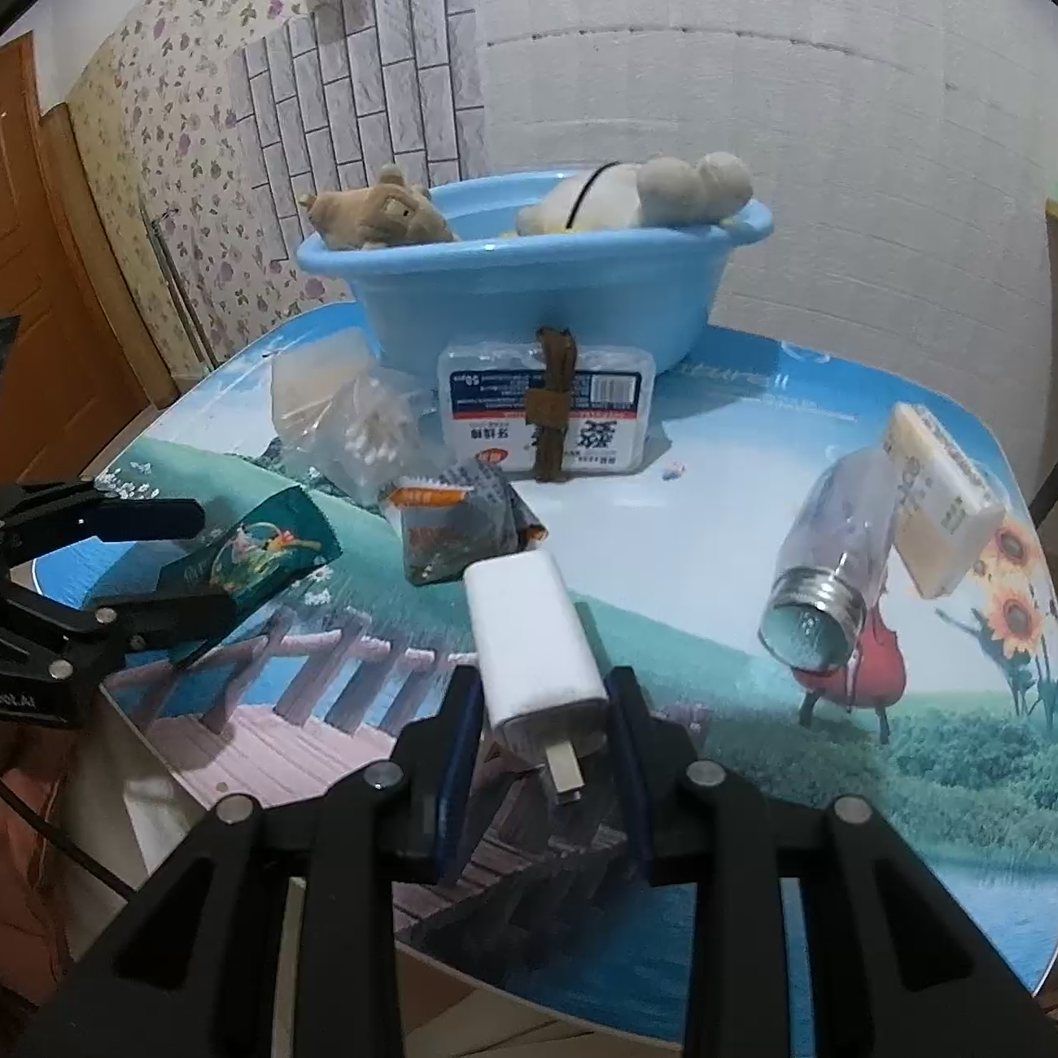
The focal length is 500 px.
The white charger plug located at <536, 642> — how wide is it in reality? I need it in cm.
2.5 centimetres

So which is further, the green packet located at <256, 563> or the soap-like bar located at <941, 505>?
the green packet

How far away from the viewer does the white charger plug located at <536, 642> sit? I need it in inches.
4.1 inches

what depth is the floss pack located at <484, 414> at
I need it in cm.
18.0 centimetres

